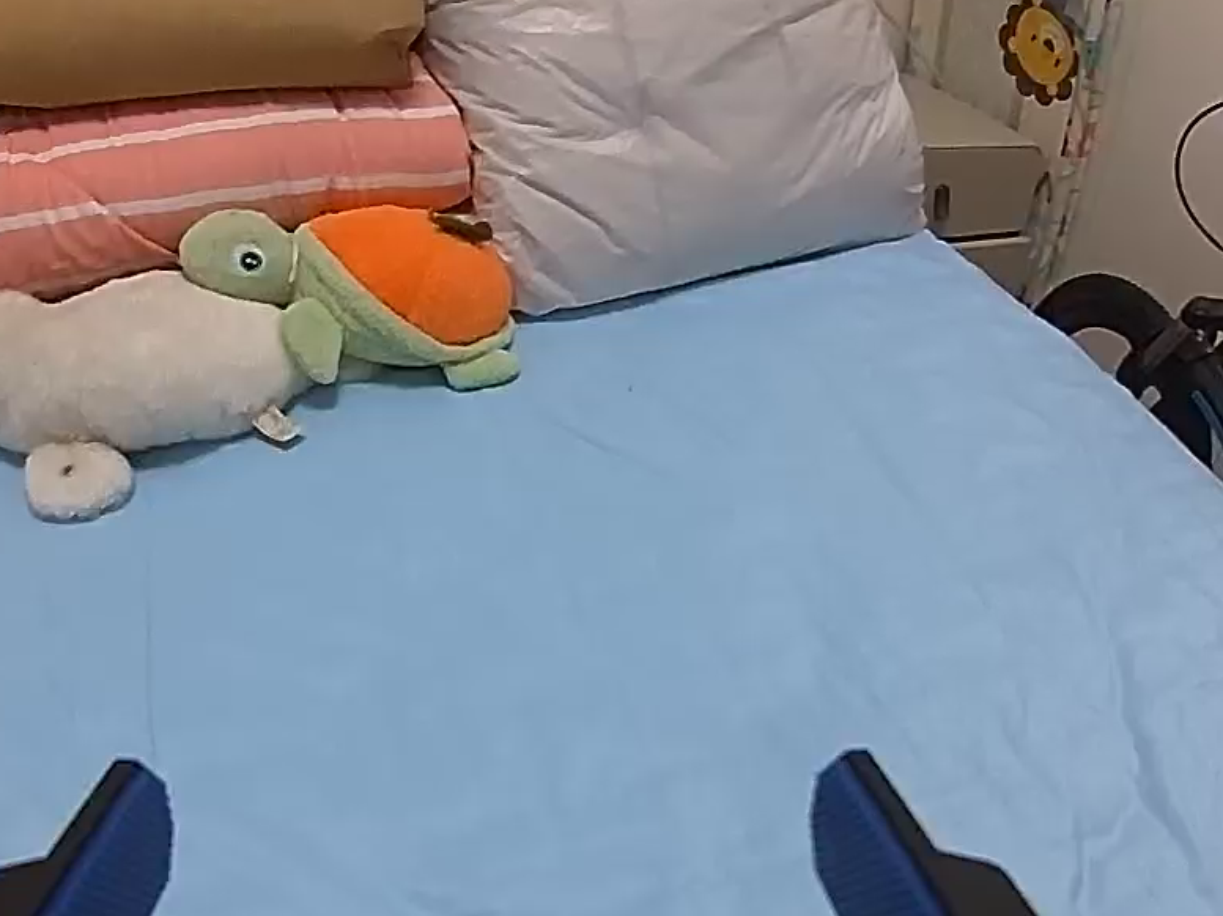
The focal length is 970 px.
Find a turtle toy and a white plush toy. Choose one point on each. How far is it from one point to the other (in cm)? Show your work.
Turtle toy: pixel (400, 288), depth ~ 66.3 cm
White plush toy: pixel (155, 359), depth ~ 60.5 cm
Offset across the image ~ 16.7 cm
Depth offset = 66.3 - 60.5 = 5.8 cm
Distance = sqrt(offset across the image**2 + depth offset**2) = sqrt(16.7**2 + 5.8**2) = 17.7 cm
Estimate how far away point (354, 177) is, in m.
0.699
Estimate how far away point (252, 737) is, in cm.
47.9
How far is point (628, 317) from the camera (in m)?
0.779
